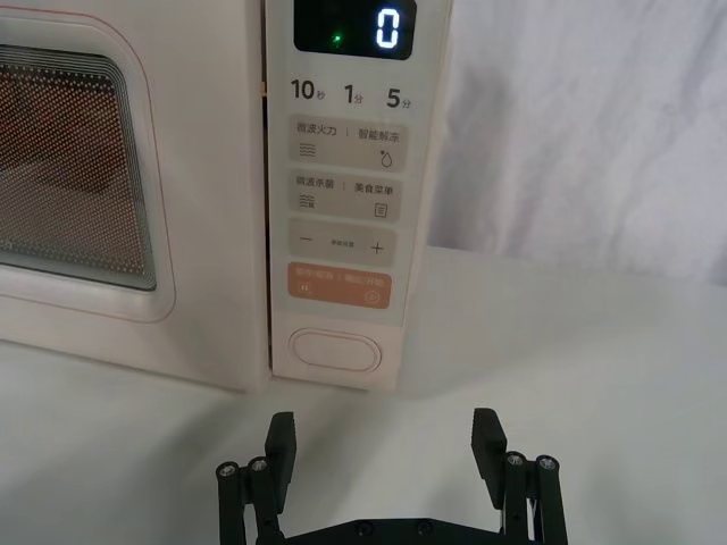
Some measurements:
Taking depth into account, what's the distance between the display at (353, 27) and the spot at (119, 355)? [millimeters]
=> 258 millimeters
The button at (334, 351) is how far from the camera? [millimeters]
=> 277 millimeters
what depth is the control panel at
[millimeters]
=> 231 millimeters
